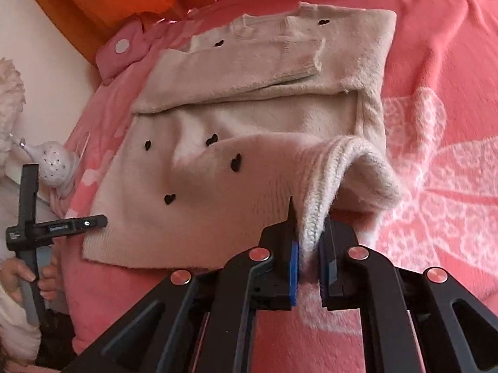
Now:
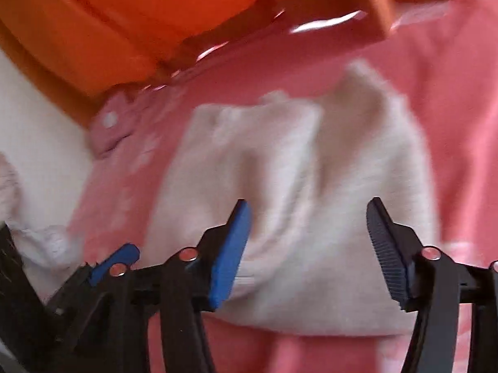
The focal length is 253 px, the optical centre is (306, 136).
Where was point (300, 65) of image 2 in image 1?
[313, 3]
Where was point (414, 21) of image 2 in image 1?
out of view
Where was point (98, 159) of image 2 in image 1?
[101, 86]
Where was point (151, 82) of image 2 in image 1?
[168, 16]
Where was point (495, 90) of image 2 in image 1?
[451, 24]
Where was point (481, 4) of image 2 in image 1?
out of view
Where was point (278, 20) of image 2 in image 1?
out of view
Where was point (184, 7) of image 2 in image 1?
out of view
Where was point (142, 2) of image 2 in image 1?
out of view
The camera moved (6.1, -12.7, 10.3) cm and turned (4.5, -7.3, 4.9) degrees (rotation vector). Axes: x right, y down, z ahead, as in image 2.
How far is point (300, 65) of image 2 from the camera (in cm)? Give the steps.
Match in image 1: (313, 3)
Lens distortion: too large to triangulate
Depth by eye: about 37.3 cm
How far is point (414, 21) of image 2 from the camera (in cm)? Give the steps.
Match in image 1: out of view, so can't triangulate
Depth by eye: about 31.4 cm
